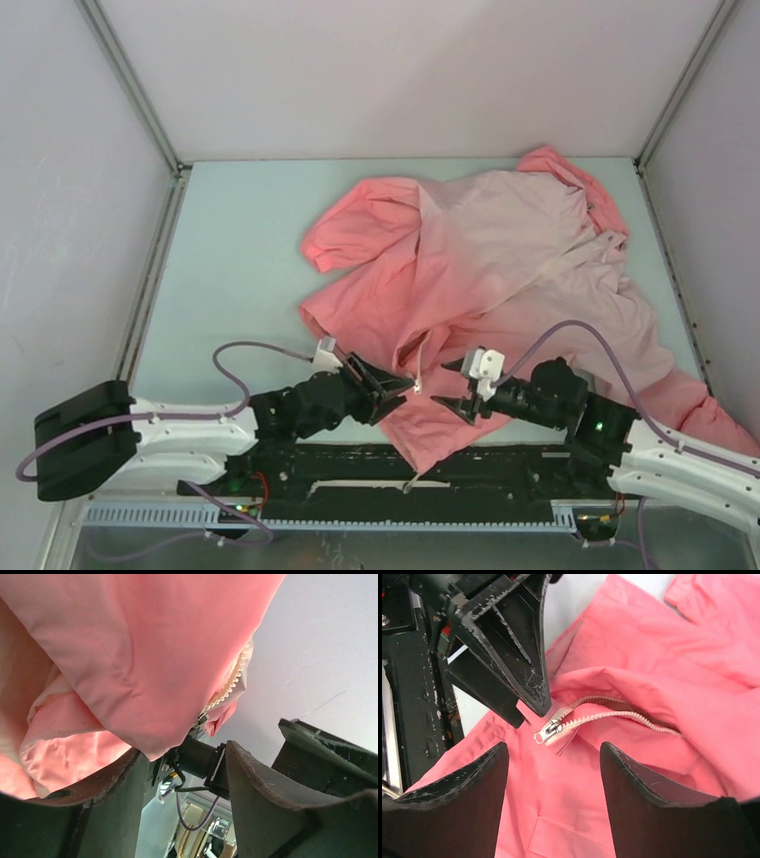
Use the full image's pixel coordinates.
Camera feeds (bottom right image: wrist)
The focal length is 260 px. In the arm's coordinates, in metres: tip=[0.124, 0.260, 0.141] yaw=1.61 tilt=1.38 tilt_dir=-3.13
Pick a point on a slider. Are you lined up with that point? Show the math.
Slider: at (547, 732)
Going straight down, the gripper lands at: (540, 791)
Gap right in the picture ≈ 0.000 m
Gap up in the picture ≈ 0.033 m
Picture right, in the arm's axes = (cos(yaw), sin(yaw)) = (cos(1.61), sin(1.61)) = (-0.039, 0.999)
Picture up, in the arm's axes = (-sin(yaw), cos(yaw)) = (-0.999, -0.039)
Move = gap right × picture right + gap up × picture up = 0.000 × (-0.039, 0.999) + 0.033 × (-0.999, -0.039) = (-0.033, -0.001) m
Target = tip + move = (0.124, 0.260) + (-0.033, -0.001) = (0.091, 0.259) m
Length of the move = √((-0.033)² + (-0.001)²) = 0.033 m
Lined up (within 0.02 m)? 0.033 ≥ 0.02, so no
